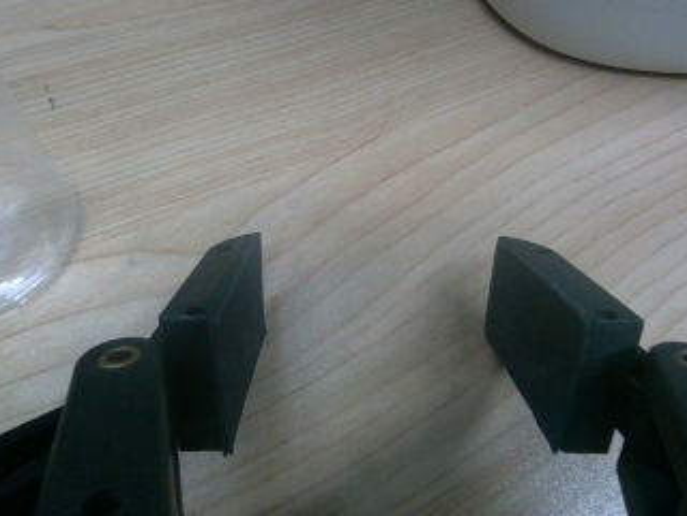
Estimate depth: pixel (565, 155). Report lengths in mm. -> 137 mm
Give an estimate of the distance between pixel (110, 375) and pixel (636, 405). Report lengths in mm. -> 71 mm
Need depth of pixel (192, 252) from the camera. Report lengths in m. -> 0.117 m
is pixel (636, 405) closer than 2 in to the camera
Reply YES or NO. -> NO
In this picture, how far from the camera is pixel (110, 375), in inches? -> 2.3 in
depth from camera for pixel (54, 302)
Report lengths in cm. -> 10.9 cm
